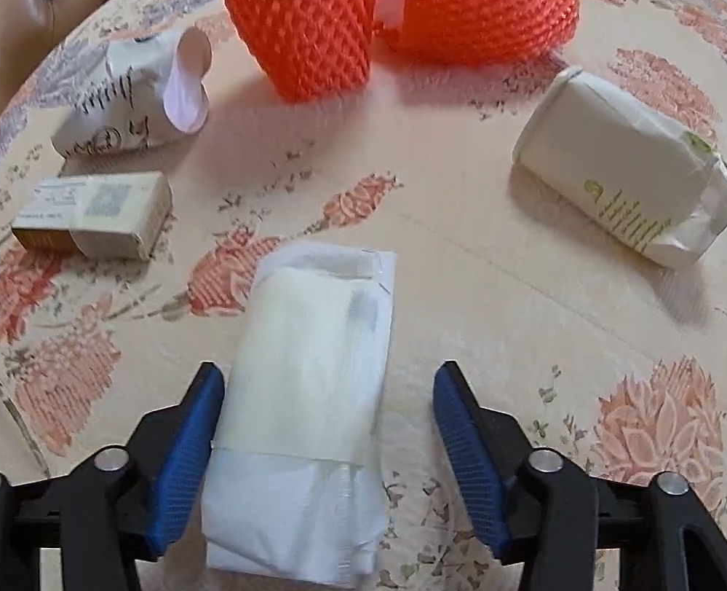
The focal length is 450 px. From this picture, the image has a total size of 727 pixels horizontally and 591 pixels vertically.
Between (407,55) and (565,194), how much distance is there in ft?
0.423

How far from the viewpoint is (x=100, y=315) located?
0.144 m

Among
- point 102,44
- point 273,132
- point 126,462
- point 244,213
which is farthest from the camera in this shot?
point 102,44

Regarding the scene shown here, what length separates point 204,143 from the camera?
0.627ft

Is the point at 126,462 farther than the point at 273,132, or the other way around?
the point at 273,132

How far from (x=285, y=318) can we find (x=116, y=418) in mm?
68

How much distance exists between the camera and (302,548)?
8.6 centimetres

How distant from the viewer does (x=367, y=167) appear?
18.1 centimetres

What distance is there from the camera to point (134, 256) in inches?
6.02

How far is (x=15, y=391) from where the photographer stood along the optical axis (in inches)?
4.93

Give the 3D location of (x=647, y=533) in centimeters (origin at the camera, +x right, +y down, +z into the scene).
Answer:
(5.3, 4.4, 6.2)

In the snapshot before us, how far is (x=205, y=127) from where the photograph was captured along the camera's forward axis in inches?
7.79

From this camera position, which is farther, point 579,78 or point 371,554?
point 579,78

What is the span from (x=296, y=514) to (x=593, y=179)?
5.92 inches

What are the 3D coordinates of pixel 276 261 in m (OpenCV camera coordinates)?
(-0.025, -0.010, 0.130)

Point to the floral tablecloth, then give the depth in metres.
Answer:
[472,248], 0.161 metres

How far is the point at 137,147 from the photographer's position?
18.2cm

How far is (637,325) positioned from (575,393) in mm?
40

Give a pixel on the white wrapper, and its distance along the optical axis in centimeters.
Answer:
[306, 401], 10.4 centimeters
